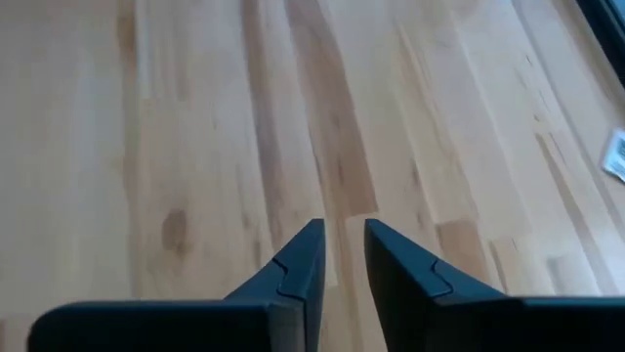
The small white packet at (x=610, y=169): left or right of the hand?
right
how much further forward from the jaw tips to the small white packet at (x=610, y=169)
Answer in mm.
197 mm
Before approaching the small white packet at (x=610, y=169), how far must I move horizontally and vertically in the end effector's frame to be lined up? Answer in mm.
277 mm right; 46 mm down
